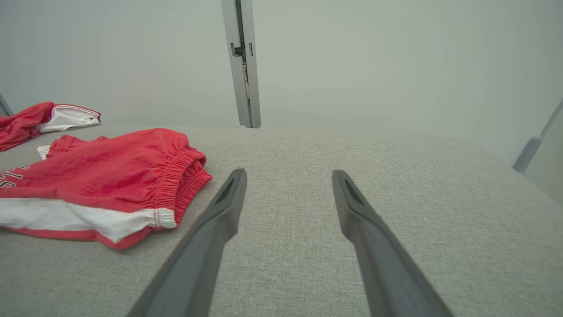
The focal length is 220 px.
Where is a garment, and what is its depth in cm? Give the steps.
Pixel: (47, 117)
Edges: (42, 103), (50, 131)
Apparent size = √((50 − 42)² + (131 − 103)²) = 29 px
True size ≈ 6.4 cm
Depth = focal length × true size ÷ apparent size = 220 × 6.4 ÷ 29 = 48.6 cm
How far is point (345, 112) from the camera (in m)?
0.704
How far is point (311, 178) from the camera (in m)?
0.291
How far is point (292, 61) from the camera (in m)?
0.641
